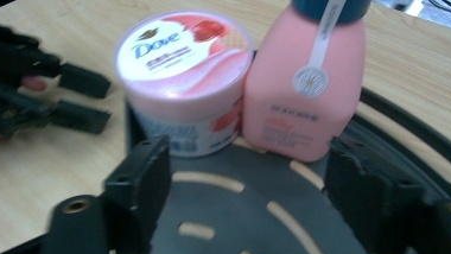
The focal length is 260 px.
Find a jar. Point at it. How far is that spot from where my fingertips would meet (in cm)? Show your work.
Where the fingertips would meet: pixel (243, 157), depth ≈ 11.2 cm
Jar: pixel (183, 76), depth ≈ 16.2 cm
Ahead = object depth - fingertip depth = 16.2 - 11.2 = 5.0 cm
Right of the fingertips ≈ -3.3 cm
Down from the fingertips ≈ -4.8 cm
Distance = √(ahead² + right² + down²) = √(5.0² + (-3.3)² + (-4.8)²) = 7.7 cm
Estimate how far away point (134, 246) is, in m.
0.072
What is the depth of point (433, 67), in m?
0.270
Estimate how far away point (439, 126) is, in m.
0.228
